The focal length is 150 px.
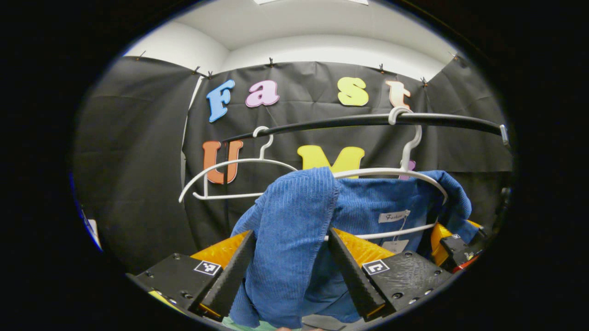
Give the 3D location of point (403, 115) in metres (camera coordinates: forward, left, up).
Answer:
(0.124, -0.128, 0.070)

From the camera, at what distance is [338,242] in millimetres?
111

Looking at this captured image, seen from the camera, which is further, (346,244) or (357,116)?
(357,116)

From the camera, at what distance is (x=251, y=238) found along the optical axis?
5.11 inches

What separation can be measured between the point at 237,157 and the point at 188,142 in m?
0.37

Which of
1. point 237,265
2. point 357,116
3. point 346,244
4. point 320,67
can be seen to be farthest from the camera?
point 320,67

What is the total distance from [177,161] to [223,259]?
838 mm

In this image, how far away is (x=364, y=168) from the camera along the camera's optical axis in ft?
1.99

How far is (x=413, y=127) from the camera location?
55.1cm

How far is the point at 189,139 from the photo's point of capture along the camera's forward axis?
71.1 cm

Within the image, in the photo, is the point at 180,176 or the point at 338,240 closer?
the point at 338,240

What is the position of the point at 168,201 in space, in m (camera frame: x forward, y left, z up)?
(0.583, 0.695, -0.207)

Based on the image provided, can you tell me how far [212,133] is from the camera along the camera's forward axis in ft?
2.33

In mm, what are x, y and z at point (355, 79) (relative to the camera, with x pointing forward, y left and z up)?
(610, -336, 552)

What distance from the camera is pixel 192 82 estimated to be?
62.3 centimetres

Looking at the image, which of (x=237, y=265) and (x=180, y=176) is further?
(x=180, y=176)

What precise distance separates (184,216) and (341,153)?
0.96 m

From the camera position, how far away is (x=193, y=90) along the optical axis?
65.1 cm

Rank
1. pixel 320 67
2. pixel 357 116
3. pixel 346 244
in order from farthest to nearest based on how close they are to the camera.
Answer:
pixel 320 67, pixel 357 116, pixel 346 244

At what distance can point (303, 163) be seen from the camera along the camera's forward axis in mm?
656

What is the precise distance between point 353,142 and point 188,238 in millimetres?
1148

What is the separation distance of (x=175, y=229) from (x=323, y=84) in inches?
49.17

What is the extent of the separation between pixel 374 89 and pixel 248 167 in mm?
828
